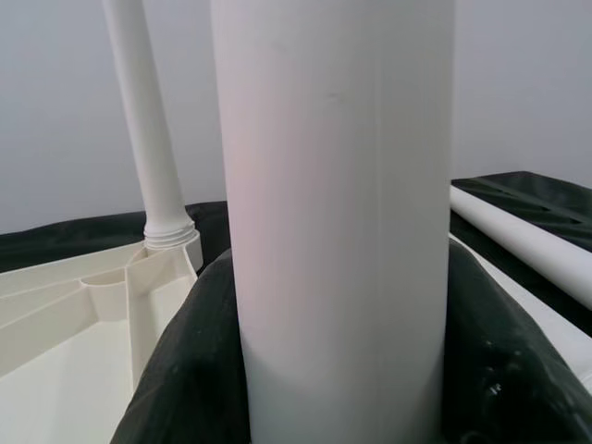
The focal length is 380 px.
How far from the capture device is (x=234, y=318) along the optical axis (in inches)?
2.51

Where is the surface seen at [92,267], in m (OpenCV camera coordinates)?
(-0.198, 0.048, 0.358)

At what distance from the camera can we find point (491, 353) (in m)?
0.054

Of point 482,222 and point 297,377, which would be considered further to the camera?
point 482,222

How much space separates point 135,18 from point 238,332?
33.2 cm

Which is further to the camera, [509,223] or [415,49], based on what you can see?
[509,223]

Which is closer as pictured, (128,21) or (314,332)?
(314,332)

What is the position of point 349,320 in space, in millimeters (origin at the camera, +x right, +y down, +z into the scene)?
(8, 15, 55)

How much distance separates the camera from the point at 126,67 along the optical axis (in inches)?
12.41

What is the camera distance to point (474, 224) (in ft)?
1.427

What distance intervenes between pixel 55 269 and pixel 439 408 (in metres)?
0.392

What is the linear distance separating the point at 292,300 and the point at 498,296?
1.37 inches

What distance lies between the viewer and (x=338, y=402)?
0.190 ft

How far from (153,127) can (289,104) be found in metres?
0.325

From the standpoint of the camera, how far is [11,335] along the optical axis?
27.6 cm

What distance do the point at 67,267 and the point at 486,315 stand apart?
1.294 ft

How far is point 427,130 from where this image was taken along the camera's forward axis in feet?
0.186

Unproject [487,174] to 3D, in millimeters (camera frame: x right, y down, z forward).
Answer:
(320, -74, 617)

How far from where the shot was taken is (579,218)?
480 mm

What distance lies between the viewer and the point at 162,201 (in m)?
0.364

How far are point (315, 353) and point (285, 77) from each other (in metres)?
0.041
